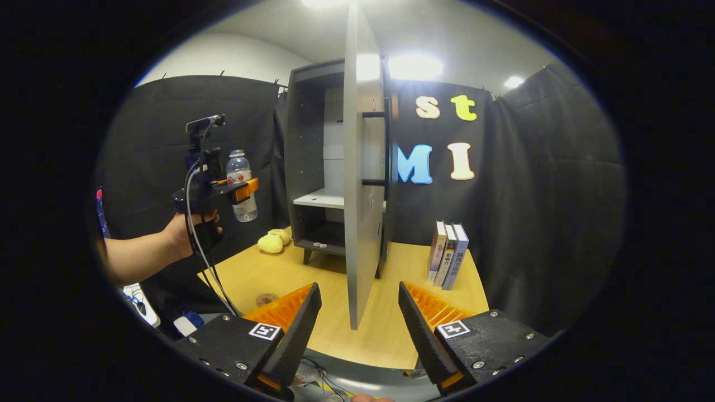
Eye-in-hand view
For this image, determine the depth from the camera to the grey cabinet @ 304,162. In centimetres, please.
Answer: 67.4 cm or so.
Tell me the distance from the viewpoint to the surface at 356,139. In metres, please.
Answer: Looks like 0.168 m.
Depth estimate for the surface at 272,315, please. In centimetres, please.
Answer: It's about 8.1 cm away.
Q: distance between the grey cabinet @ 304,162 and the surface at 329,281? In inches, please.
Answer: Roughly 20.9 in in a straight line.
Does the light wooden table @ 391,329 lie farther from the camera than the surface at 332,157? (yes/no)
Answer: no
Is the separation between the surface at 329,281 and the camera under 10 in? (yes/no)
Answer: no
